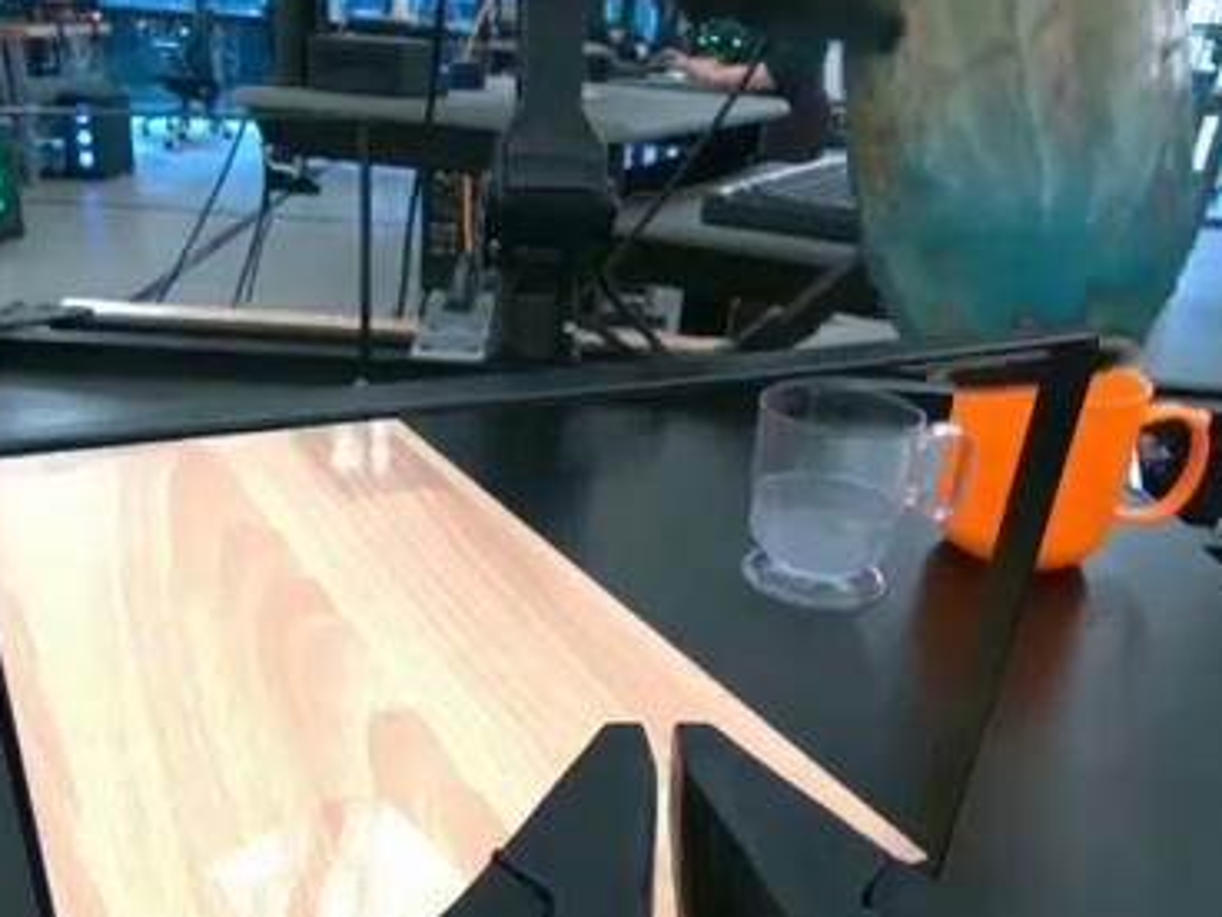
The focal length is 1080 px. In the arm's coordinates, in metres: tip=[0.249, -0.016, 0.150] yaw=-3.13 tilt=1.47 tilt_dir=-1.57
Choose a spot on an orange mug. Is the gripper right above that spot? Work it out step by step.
Orange mug: pixel (1127, 413)
Where the gripper would land: below the image
Offset right in the image ≈ 0.244 m
Offset up in the image ≈ 0.372 m
Image right, in the arm's axes = (cos(yaw), sin(yaw)) = (cos(-3.13), sin(-3.13)) = (-1.000, -0.012)
Image up, in the arm's axes = (-sin(yaw), cos(yaw)) = (0.012, -1.000)
Move = offset right × image right + offset up × image up = 0.244 × (-1.000, -0.012) + 0.372 × (0.012, -1.000) = (-0.240, -0.375) m
New position = tip + move = (0.249, -0.016) + (-0.240, -0.375) = (0.009, -0.391) m
Distance to move = √((-0.240)² + (-0.375)²) = 0.445 m
Lined up (within 0.02 m)? 0.445 ≥ 0.02, so no
